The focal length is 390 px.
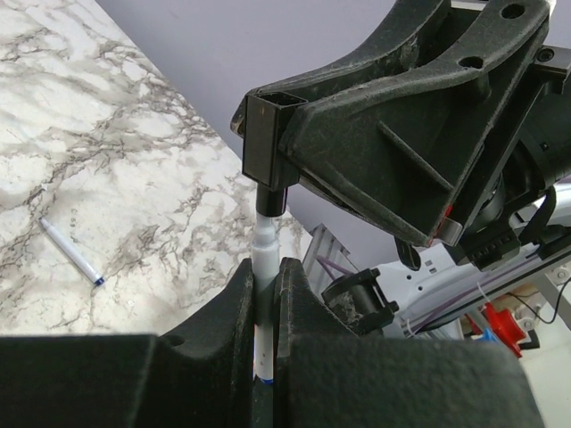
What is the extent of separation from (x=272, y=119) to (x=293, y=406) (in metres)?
0.074

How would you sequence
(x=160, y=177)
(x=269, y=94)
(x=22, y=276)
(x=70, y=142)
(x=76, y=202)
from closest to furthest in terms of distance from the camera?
(x=269, y=94), (x=22, y=276), (x=76, y=202), (x=70, y=142), (x=160, y=177)

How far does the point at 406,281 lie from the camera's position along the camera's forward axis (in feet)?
1.521

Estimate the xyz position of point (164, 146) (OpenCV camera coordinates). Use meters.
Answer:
(-0.183, -0.102, 0.587)

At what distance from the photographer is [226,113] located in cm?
75.8

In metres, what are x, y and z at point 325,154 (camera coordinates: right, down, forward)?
(0.010, -0.015, 0.101)

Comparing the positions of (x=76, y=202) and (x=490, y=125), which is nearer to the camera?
(x=490, y=125)

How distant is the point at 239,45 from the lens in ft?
2.300

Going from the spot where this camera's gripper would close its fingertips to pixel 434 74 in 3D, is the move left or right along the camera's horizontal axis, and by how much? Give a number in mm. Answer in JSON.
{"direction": "right", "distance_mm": 53}

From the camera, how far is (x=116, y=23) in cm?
71.7

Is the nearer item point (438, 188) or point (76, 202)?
point (438, 188)

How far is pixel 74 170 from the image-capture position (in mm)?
436

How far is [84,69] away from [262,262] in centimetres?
56.3

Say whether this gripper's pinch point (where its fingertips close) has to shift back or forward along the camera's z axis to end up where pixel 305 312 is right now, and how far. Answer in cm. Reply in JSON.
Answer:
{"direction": "back", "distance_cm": 6.0}

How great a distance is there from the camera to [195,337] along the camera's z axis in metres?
0.074

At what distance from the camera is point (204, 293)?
47.1 centimetres

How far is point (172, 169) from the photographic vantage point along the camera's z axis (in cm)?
56.8

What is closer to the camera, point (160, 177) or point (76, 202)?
point (76, 202)

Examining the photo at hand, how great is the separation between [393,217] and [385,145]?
0.024 metres

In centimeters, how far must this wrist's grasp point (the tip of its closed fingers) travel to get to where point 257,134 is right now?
6.4

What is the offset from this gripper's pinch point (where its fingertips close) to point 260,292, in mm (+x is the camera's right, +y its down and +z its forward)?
(-1, 3, -34)

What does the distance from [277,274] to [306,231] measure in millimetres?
646

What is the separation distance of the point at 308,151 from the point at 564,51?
127 mm

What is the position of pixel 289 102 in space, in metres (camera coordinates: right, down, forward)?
(0.001, -0.029, 0.102)

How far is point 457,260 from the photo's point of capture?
29.8 cm

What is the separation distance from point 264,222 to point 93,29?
67.1 cm

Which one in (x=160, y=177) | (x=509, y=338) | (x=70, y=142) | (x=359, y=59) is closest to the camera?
(x=359, y=59)
